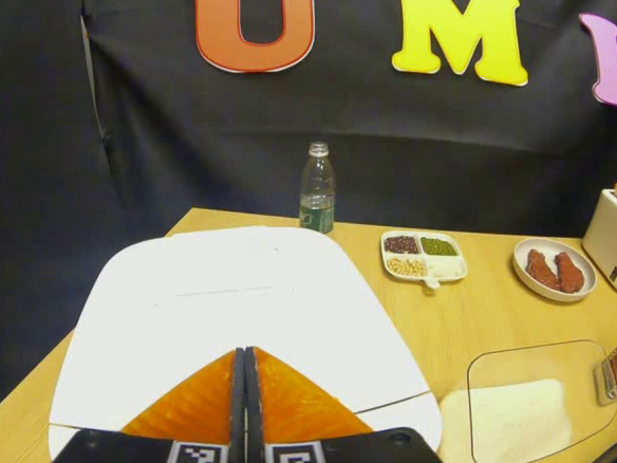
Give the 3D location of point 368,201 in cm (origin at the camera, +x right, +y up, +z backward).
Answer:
(15.2, 8.4, -83.8)

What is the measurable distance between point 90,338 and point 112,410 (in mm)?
70

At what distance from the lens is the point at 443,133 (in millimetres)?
738

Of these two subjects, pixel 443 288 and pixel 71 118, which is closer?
pixel 443 288

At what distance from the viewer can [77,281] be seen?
0.756 metres

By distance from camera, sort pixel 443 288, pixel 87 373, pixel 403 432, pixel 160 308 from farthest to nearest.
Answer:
pixel 443 288
pixel 160 308
pixel 87 373
pixel 403 432

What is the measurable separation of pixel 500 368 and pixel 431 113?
2.059 feet

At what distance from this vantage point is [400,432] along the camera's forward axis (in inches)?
3.11

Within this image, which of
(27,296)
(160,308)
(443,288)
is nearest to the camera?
(160,308)

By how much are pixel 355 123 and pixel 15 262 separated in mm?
910

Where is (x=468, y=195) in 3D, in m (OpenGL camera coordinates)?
(0.419, 0.098, -0.804)

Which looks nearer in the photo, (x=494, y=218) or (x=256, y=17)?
(x=256, y=17)

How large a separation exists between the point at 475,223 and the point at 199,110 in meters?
0.796

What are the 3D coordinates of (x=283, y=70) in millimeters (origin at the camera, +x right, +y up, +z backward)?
(-47, 425, -703)

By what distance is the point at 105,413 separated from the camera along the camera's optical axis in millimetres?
135

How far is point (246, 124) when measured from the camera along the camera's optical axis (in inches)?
30.09

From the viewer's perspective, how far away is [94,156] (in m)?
0.720

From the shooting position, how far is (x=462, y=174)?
78.0cm

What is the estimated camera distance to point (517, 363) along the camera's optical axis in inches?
14.04

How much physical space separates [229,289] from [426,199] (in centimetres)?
68.3

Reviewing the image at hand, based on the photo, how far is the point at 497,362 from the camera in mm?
363

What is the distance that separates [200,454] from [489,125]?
87.8 centimetres

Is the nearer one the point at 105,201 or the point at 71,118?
the point at 71,118
